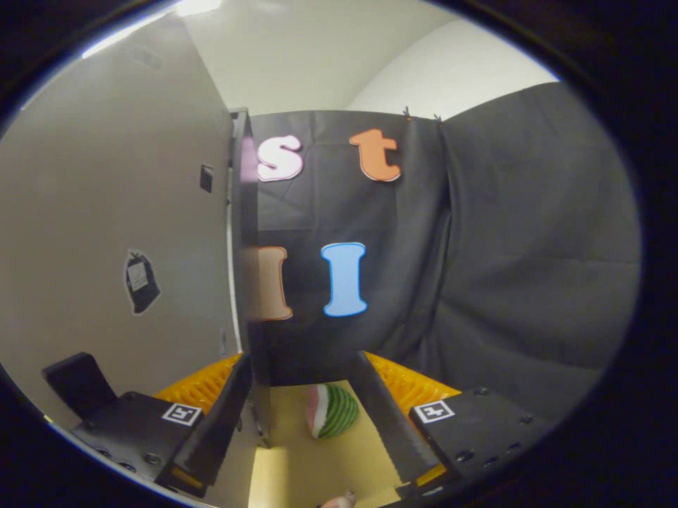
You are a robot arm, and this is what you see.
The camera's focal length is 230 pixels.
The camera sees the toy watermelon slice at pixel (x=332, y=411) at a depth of 54 cm.
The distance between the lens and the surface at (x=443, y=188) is 82 cm.
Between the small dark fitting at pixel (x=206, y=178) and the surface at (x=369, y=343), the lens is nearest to the small dark fitting at pixel (x=206, y=178).
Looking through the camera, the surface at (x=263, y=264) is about 84 cm away.
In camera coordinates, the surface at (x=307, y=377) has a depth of 89 cm.
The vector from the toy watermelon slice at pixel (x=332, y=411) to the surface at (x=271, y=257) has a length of 65 cm.
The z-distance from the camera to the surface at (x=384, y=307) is 87 cm.
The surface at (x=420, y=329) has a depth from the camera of 89 cm.
